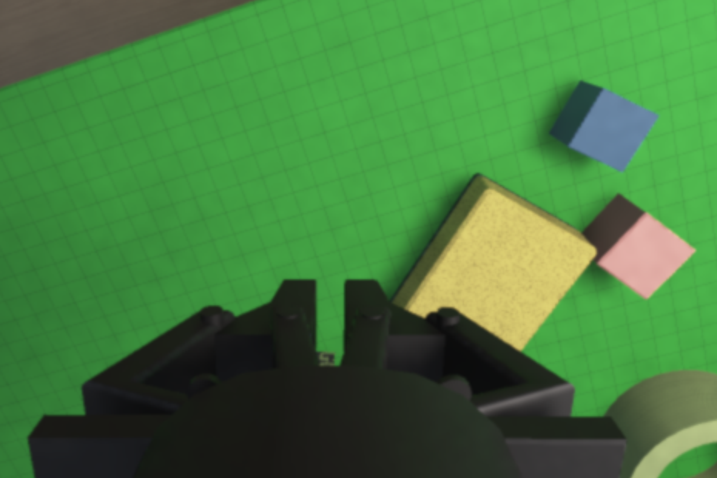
Q1. Is the separation between the cube at (603, 125) and the tool tip below 390 mm? Return a boolean.
A1. True

Q2. In this camera frame, is the roll of tape at (671, 429) above or below where the gripper is pointing, i.e. should it move up or down?
A2. down

Q3. Would you say the end effector should go up or down, in its camera view, to point directly at the point at (580, 47)?
A3. up

Q4. Say the depth of the point at (580, 47). Use millimeters. Just the number.
A4. 317

